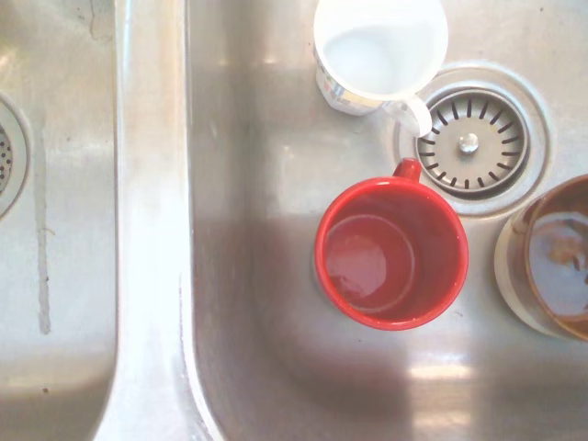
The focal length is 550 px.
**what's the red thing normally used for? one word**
Drinking

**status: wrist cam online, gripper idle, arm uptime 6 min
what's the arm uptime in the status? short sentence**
The arm uptime is 6 min.

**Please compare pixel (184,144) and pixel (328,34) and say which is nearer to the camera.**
pixel (184,144)

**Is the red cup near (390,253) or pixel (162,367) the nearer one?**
pixel (162,367)

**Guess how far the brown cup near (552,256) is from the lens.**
43.3 cm

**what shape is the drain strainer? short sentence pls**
The drain strainer is round.

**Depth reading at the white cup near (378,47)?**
41.1 cm

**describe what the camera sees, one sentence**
A white mug, a red mug and a brown mug are sitting in a stainless steel sink near the drain strainer.

